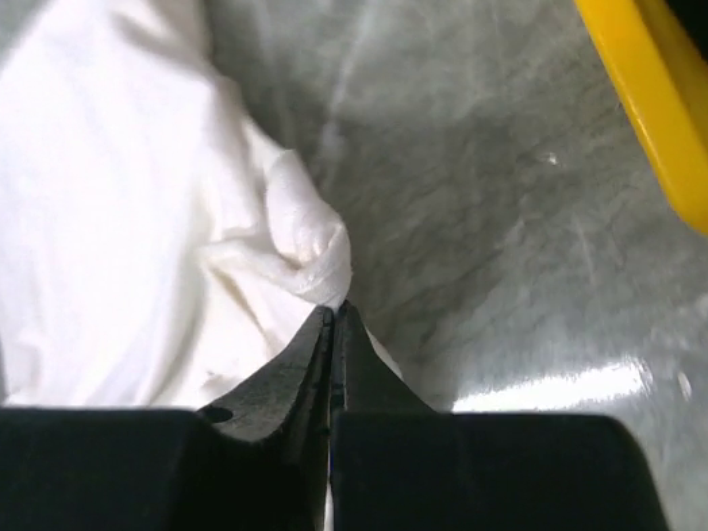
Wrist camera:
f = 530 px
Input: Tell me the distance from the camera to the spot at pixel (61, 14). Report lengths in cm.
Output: 36.7
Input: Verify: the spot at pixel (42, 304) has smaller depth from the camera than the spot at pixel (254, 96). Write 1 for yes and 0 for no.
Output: 0
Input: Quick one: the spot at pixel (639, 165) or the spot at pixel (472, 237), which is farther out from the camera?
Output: spot at pixel (472, 237)
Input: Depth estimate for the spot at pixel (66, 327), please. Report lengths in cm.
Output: 46.3
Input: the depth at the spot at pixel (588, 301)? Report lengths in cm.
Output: 21.0
